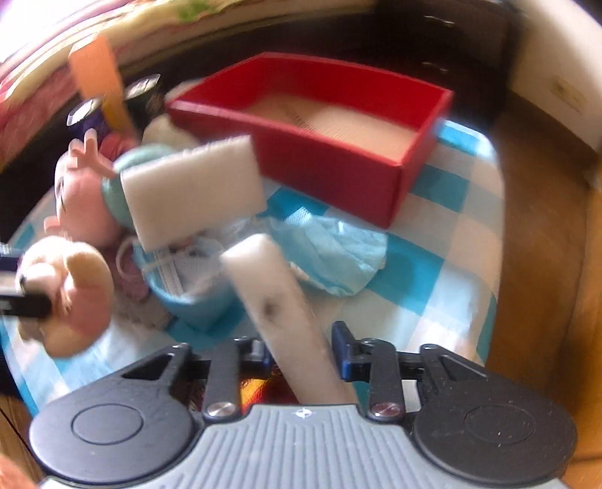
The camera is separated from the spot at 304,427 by 52 millimeters.
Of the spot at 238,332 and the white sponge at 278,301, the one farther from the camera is the spot at 238,332.
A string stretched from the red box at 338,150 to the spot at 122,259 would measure 200 millimeters.
